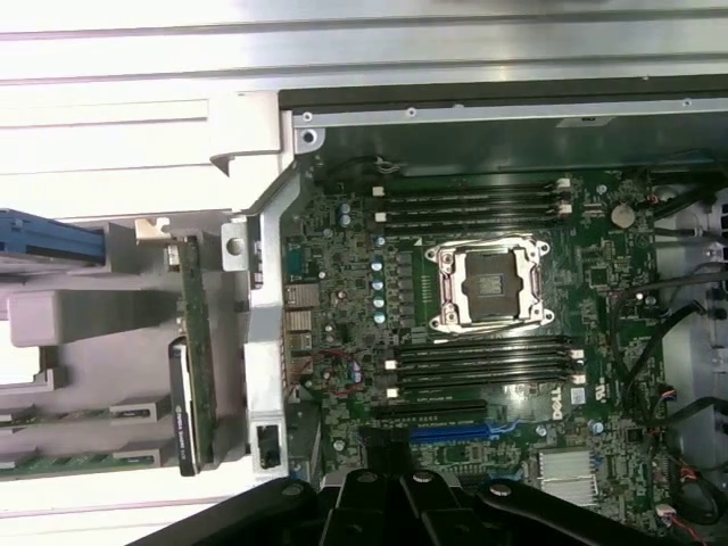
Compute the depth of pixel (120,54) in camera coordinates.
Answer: ~38.1 cm
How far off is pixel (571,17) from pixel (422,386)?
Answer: ~34.7 cm
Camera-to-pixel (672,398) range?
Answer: ~34.8 cm
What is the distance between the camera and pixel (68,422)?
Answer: ~35.1 cm
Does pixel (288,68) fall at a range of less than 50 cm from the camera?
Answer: yes
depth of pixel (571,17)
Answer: ~39.2 cm
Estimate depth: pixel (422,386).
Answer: ~35.8 cm
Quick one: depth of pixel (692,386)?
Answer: ~37.9 cm
